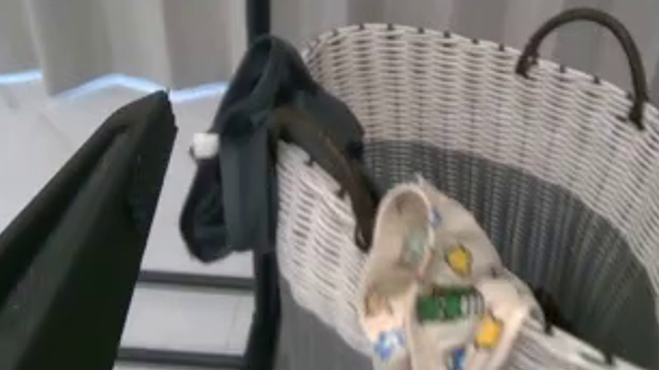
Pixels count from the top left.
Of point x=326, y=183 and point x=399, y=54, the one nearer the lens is point x=326, y=183.
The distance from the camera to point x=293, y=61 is 55 cm.
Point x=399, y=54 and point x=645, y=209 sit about 32 cm from each other.
